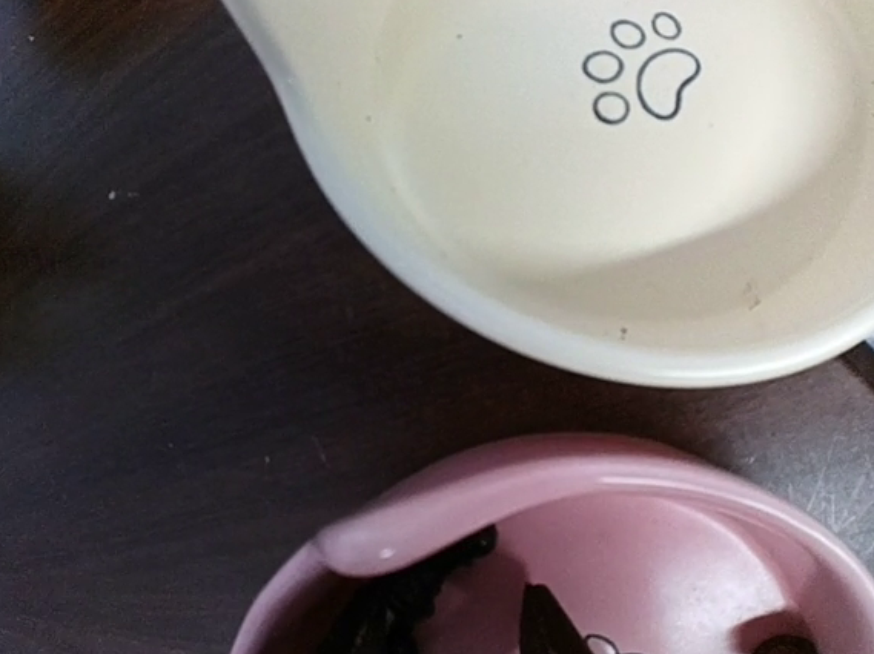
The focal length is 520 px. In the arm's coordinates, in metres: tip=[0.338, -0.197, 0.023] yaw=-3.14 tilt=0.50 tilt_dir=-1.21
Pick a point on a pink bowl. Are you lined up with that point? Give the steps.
Pink bowl: at (678, 564)
Where the gripper would land: (456, 604)
Error right in the picture ≈ 0.044 m
Error up in the picture ≈ 0.009 m
Picture right, in the arm's axes = (cos(yaw), sin(yaw)) = (cos(-3.14), sin(-3.14)) = (-1.000, -0.002)
Picture up, in the arm's axes = (-sin(yaw), cos(yaw)) = (0.002, -1.000)
Move = error right × picture right + error up × picture up = 0.044 × (-1.000, -0.002) + 0.009 × (0.002, -1.000) = (-0.044, -0.009) m
Target = tip + move = (0.338, -0.197) + (-0.044, -0.009) = (0.294, -0.206) m
Distance to move = √((-0.044)² + (-0.009)²) = 0.045 m
Lined up (within 0.02 m)? 0.045 ≥ 0.02, so no
